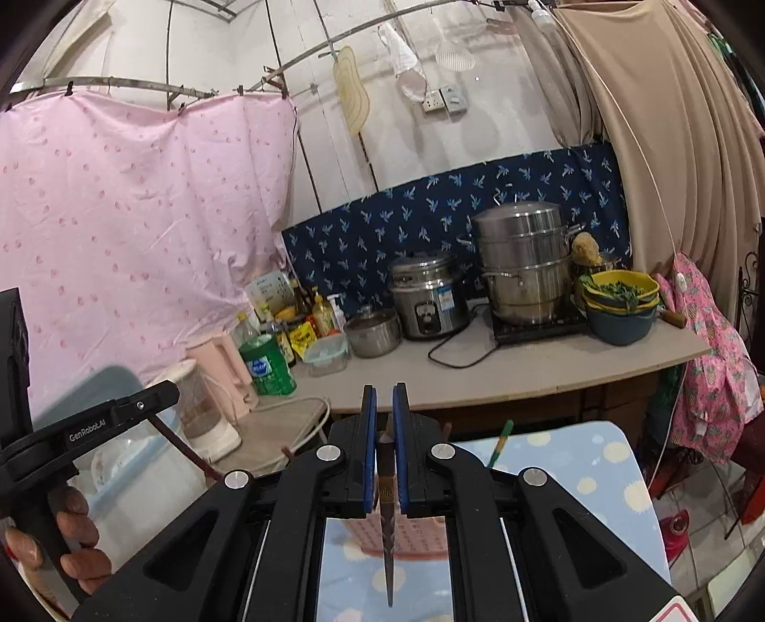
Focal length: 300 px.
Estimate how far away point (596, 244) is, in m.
0.74
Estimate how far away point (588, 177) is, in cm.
78.4
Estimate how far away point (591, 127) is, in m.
0.73
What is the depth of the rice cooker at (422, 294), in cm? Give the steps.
True span ≈ 22.7 cm
Opposite edges: (394, 299), (463, 289)
Span in the image = √((463 - 394)² + (299 - 289)²) = 70 px
Distance = focal length · true span / span in the image = 300 · 22.7 / 70 = 97.3 cm
